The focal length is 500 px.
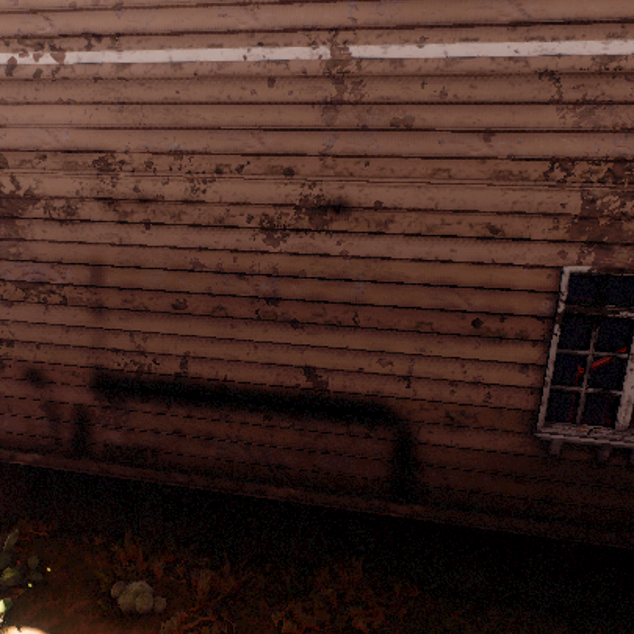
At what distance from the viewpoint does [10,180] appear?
468 cm

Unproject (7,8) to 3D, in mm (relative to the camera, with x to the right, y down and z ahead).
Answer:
(-2880, -2853, 4408)

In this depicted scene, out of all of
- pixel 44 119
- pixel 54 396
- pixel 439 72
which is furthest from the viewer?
pixel 54 396

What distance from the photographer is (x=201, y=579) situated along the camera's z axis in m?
4.74

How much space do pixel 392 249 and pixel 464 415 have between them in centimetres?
167

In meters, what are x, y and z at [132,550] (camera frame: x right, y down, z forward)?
(-1.97, 2.47, 5.03)

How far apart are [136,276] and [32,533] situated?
10.9 feet

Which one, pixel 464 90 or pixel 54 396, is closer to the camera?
pixel 464 90

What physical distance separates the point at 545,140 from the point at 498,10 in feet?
3.52

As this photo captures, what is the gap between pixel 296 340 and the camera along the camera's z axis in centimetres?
477

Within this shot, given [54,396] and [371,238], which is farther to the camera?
[54,396]

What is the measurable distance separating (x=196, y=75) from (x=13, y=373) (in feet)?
11.7

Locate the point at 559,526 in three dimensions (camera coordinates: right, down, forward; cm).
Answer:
(217, 192, 480)

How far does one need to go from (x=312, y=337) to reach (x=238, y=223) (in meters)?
1.27

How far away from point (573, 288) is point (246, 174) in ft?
10.0

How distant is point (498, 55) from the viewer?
4243 millimetres

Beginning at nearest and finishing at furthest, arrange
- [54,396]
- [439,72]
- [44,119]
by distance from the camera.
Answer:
[439,72], [44,119], [54,396]

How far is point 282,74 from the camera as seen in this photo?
436 centimetres

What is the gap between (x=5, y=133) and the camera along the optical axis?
15.2ft

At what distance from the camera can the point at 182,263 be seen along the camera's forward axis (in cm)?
471

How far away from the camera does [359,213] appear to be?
4.54 metres

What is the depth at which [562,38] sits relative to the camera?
4.21 meters

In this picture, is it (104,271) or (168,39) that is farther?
(104,271)
